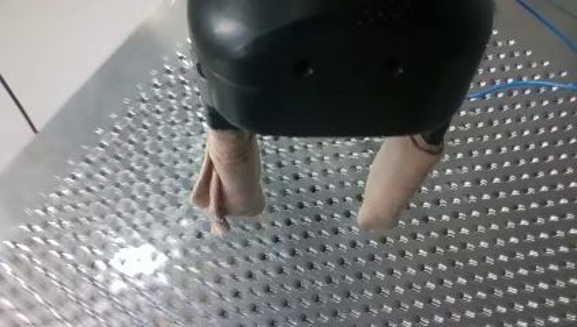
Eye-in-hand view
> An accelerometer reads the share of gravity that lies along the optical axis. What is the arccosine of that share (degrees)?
17
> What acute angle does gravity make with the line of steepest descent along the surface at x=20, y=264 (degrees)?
90
